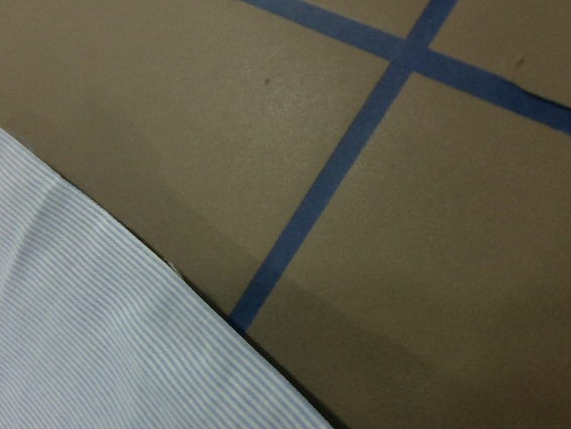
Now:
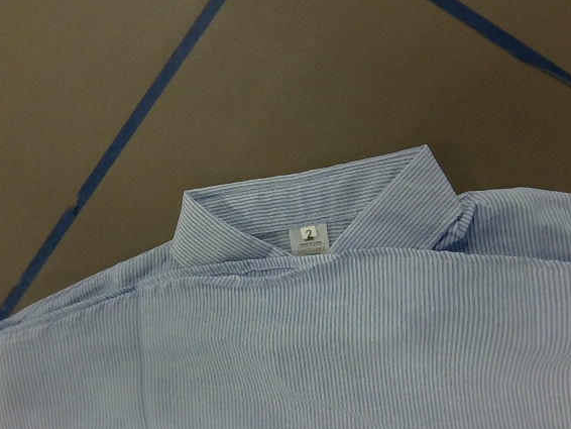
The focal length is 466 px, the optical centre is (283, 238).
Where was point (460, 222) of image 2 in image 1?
out of view
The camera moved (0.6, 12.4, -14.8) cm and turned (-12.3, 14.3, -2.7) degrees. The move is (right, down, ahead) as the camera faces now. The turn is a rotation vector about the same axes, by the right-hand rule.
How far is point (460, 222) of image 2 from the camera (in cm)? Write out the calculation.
In image 1: out of view, so can't triangulate
Estimated depth: about 26.6 cm
